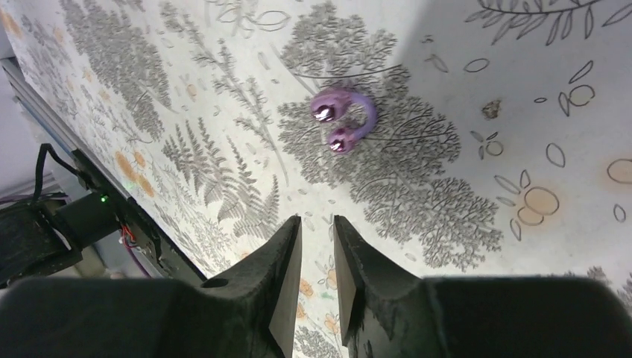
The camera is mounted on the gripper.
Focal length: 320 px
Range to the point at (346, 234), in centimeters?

12

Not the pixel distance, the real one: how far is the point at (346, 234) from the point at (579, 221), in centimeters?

8

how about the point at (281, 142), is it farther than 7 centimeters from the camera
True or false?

true

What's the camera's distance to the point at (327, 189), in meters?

0.18

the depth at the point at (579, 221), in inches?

4

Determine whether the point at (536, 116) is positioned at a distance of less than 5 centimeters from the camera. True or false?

false

